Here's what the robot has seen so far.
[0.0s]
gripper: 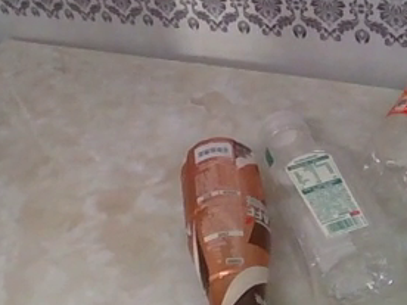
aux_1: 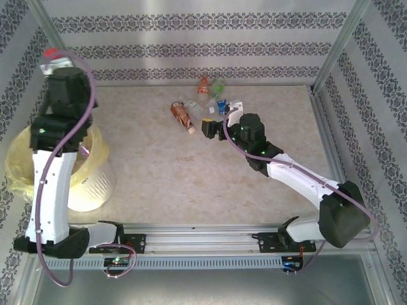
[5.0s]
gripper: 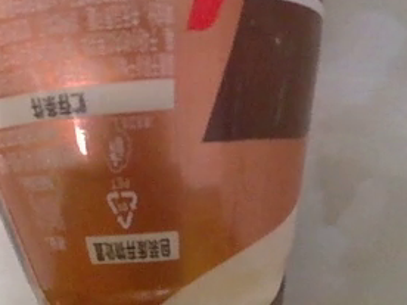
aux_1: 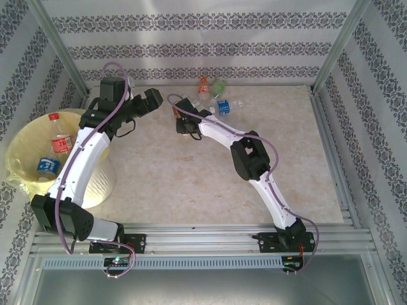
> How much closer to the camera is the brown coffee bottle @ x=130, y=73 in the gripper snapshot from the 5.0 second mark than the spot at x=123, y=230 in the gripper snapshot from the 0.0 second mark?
16.2in
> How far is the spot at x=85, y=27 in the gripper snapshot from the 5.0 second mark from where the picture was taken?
Approx. 2.4in
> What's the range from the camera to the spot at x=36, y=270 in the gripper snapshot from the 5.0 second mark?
Approx. 2.8in
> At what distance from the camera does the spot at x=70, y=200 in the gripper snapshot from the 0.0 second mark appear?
Approx. 20.2in
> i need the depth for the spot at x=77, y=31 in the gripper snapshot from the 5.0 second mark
Approx. 2.4in
